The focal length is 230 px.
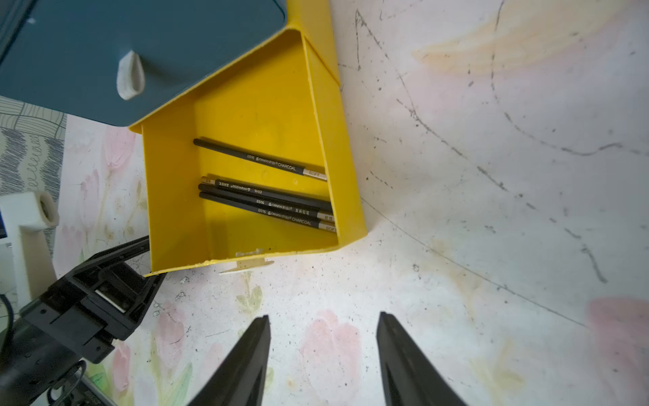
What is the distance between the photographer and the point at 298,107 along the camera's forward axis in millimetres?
208

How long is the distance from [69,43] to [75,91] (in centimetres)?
5.1

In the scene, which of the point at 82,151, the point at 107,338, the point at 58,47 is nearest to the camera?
the point at 58,47

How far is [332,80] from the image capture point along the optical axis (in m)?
0.177

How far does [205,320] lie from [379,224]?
222 mm

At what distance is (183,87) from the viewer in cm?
16.7

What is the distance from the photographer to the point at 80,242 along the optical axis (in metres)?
0.424

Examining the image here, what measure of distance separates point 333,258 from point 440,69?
0.155 m

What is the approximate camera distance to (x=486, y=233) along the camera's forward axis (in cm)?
14.4

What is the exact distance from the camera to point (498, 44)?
148mm

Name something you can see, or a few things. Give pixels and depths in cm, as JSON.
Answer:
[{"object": "lone pencil", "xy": [260, 159], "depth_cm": 22.2}]

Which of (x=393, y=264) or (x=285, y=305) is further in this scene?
(x=285, y=305)

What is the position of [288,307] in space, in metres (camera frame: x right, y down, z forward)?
(-0.030, 0.092, 0.207)

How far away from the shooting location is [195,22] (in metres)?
0.118

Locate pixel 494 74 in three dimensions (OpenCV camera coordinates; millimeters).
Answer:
(113, -75, 148)

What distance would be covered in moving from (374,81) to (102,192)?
481mm

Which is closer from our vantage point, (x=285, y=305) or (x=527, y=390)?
(x=527, y=390)

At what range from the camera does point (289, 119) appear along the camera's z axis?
212 mm
